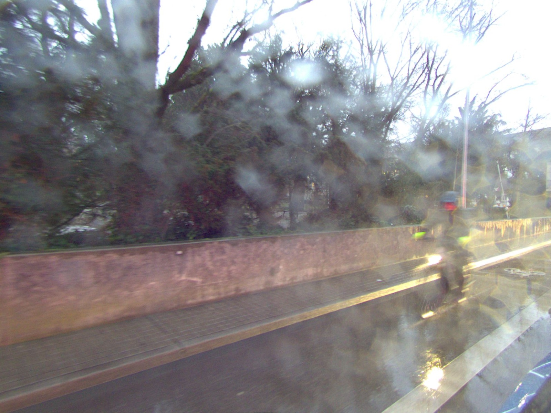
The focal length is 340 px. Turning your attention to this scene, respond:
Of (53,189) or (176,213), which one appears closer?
(53,189)

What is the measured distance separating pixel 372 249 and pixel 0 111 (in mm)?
7008

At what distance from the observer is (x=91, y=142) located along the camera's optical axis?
582 cm

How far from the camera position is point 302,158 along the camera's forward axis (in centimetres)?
801

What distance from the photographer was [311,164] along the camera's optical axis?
8.01 metres

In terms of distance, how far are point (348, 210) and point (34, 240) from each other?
291 inches

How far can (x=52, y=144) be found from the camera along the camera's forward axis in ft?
17.1

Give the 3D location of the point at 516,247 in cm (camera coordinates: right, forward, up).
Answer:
(779, 1133, -129)

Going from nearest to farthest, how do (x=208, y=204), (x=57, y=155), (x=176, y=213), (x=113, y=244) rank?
(x=57, y=155) → (x=113, y=244) → (x=208, y=204) → (x=176, y=213)

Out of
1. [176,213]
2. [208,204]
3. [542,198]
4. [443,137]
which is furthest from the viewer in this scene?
[542,198]

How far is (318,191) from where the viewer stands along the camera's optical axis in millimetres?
8966

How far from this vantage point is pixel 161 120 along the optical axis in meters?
7.14

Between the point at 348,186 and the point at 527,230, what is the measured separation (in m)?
11.3

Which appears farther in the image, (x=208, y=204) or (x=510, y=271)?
(x=510, y=271)

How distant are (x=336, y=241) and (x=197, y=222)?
264 cm

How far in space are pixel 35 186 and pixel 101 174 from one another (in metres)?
1.30

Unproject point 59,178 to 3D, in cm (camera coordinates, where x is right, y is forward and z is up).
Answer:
(-370, 574, 47)

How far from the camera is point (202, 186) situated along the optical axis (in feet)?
20.8

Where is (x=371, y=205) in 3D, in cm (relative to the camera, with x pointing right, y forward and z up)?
(267, 957, 3)

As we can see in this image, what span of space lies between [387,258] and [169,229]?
4726 mm

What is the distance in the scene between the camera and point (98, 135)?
6013mm

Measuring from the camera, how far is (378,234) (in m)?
7.40

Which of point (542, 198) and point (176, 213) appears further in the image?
point (542, 198)
